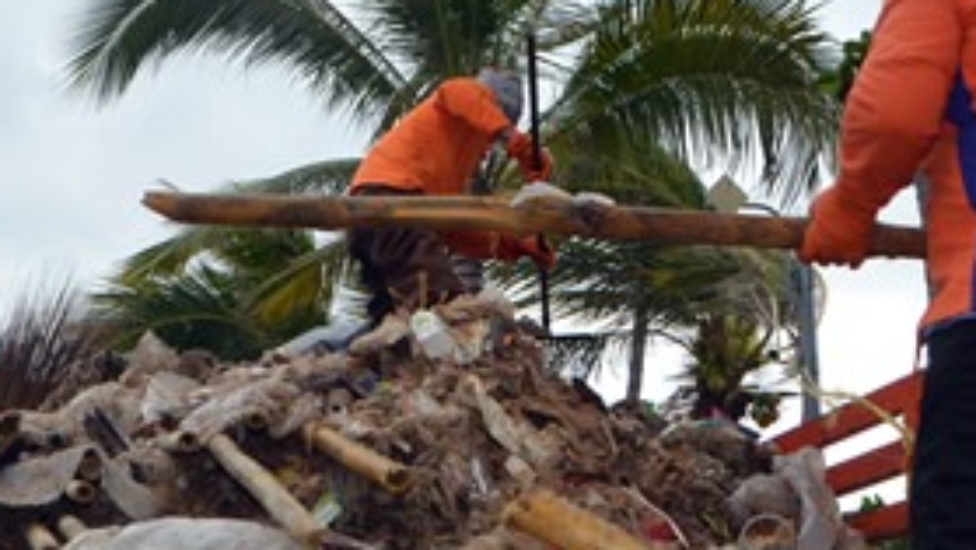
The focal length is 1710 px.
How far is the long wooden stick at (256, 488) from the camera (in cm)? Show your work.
Opposite edges: (208, 435), (319, 541)
Actual span ≈ 34.9 cm
Apparent span = √((319 - 208)² + (541 - 435)²) = 153 px
Distance = focal length × actual span / apparent span = 1710 × 34.9 / 153 = 390.1 cm
